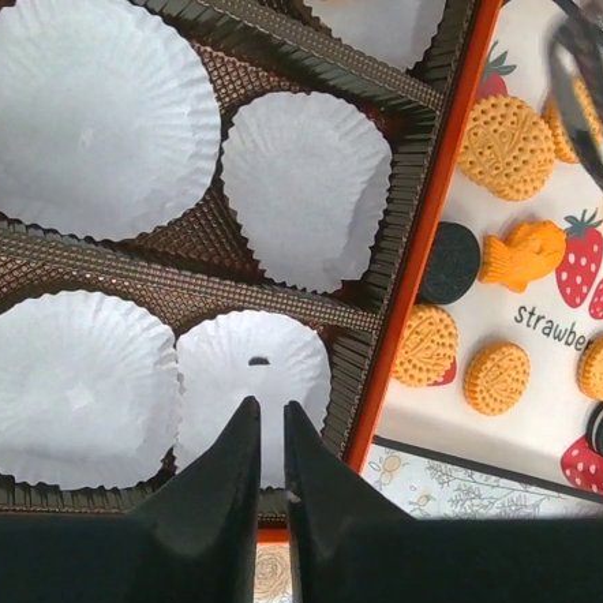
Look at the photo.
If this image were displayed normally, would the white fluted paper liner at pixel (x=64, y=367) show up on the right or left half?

left

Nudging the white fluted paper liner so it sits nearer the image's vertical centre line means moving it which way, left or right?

right

